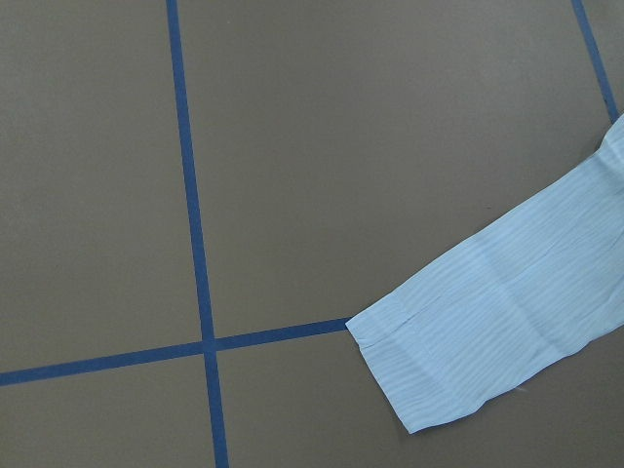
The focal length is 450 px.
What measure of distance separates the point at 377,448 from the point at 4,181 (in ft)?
1.272

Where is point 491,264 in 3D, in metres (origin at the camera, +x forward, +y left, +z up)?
(0.393, -0.155, -0.024)

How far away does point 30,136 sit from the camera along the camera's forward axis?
402 millimetres

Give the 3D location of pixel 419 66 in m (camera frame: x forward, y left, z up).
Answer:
(0.432, -0.102, 0.162)

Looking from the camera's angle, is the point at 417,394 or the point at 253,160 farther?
the point at 253,160

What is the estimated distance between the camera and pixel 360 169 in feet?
1.339

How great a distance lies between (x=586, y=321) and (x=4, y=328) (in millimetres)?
485

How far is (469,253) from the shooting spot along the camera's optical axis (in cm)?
39.5

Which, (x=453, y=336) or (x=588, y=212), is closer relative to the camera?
(x=453, y=336)

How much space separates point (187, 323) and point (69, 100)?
0.755 feet

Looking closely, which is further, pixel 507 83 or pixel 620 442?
pixel 507 83

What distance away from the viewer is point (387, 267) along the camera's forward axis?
0.391m

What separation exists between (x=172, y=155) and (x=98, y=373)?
0.193 meters

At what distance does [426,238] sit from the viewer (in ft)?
1.305

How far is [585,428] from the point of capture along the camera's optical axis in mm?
369

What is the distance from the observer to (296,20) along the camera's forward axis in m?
0.437

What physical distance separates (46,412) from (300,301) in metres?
0.219

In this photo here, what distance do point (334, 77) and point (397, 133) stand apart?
7.9 centimetres

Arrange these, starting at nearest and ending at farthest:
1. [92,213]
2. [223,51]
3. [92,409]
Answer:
[92,409] < [92,213] < [223,51]

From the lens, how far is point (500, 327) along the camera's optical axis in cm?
38.2

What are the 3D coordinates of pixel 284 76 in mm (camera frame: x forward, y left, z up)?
(424, 26, 150)

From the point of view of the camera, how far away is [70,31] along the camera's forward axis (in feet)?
1.395

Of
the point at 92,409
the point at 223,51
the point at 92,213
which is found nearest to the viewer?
the point at 92,409
